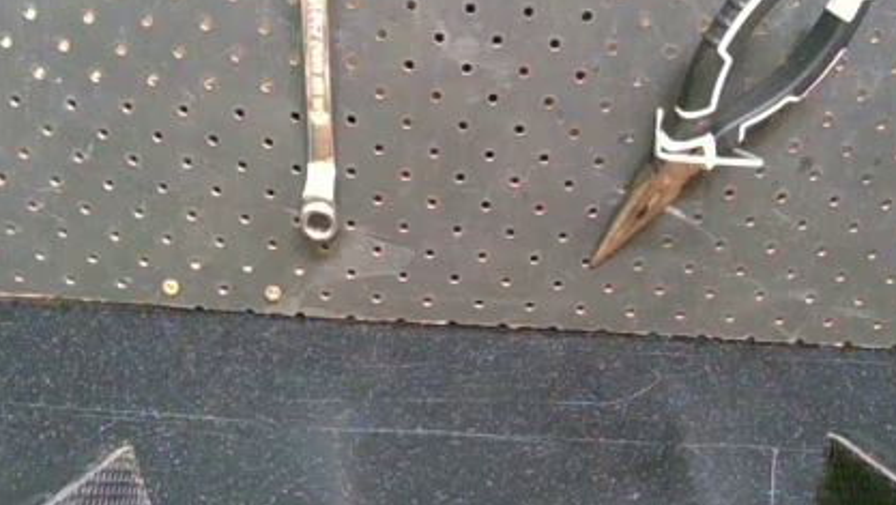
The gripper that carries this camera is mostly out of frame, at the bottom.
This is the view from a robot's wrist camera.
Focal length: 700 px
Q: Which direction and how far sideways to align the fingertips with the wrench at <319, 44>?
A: 7.9 cm left
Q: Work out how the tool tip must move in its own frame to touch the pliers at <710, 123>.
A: 9.2 cm right, 2.2 cm down, 22.8 cm forward
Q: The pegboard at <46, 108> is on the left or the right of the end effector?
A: left
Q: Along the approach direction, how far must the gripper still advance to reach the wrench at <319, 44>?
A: about 23.0 cm
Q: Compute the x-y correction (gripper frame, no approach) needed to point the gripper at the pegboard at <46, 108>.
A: 20.9 cm left, 2.0 cm down
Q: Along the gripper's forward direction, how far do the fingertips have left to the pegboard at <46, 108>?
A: about 22.7 cm
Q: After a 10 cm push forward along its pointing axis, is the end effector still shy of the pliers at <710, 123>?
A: yes
